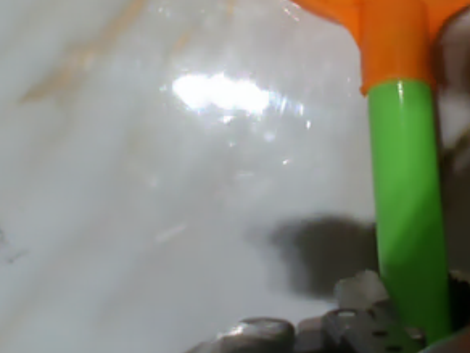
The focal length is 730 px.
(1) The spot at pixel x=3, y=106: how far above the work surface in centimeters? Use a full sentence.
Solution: The spot at pixel x=3, y=106 is 0.0 centimetres above the work surface.
